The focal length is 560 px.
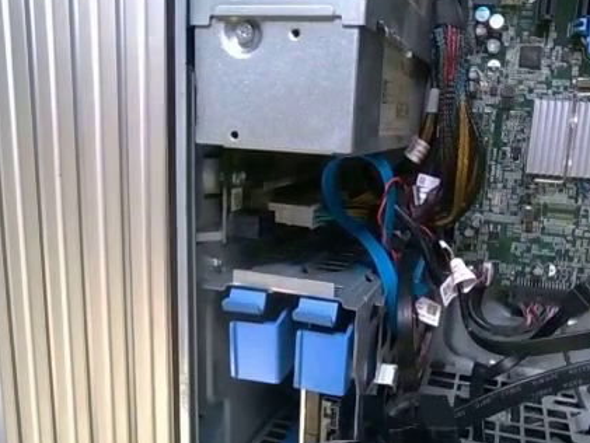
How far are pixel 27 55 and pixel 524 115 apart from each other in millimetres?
364

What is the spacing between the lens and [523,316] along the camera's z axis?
1.056 ft

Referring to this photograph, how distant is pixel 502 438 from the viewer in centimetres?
27.0

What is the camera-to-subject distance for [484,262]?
0.320 meters

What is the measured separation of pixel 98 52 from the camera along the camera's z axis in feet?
1.387

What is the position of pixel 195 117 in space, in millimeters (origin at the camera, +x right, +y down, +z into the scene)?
(-37, -39, 216)

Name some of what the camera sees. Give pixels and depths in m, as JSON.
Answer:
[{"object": "disk", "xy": [261, 349], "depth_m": 0.231}]

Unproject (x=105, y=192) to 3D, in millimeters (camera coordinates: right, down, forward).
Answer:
(-143, -21, 439)

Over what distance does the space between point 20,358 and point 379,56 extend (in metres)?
0.432

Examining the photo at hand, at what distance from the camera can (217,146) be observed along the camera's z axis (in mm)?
229

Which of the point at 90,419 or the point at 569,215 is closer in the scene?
the point at 569,215

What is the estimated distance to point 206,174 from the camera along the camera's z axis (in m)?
0.229

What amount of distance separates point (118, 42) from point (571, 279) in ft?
1.136

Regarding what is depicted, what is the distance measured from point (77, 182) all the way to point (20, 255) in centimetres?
8.8

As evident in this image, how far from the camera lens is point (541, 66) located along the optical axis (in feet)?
0.962

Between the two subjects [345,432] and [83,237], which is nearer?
[345,432]

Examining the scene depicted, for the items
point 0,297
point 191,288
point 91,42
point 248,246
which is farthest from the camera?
point 0,297

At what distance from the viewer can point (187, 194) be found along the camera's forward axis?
0.218 meters
